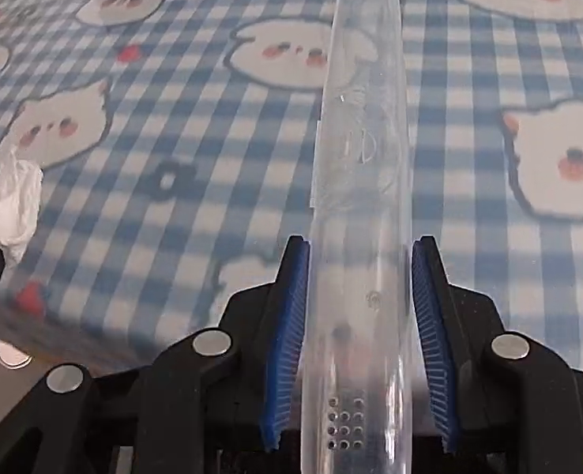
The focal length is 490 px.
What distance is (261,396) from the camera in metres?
0.07

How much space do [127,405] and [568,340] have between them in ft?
0.55

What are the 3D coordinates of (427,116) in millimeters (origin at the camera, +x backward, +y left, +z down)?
(-246, -72, -63)

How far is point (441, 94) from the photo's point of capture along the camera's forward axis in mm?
253

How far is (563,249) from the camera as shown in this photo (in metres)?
0.19

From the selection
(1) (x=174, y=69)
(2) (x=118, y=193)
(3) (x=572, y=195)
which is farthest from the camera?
(1) (x=174, y=69)

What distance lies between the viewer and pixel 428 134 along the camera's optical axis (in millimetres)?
241

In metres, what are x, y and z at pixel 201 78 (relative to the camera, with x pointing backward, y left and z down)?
(-0.301, 0.060, -0.100)

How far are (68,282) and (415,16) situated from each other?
27.0cm

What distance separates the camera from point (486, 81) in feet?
0.82

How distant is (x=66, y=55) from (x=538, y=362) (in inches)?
15.89

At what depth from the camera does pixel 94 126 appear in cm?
29.9

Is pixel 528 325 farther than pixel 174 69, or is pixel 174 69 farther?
pixel 174 69

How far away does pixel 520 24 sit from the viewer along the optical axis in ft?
0.89

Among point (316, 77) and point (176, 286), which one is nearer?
point (176, 286)

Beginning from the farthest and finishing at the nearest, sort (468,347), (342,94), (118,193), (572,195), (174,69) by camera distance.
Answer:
(174,69) → (118,193) → (572,195) → (342,94) → (468,347)

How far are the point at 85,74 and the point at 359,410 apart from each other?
1.054 ft

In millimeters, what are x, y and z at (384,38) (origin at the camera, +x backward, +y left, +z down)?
(-173, -35, -76)

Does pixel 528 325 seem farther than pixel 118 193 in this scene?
No

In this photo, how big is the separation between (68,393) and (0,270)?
0.15 meters

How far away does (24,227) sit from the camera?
0.20 meters

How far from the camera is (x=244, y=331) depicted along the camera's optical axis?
89 mm

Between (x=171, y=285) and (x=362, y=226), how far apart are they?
11.9cm
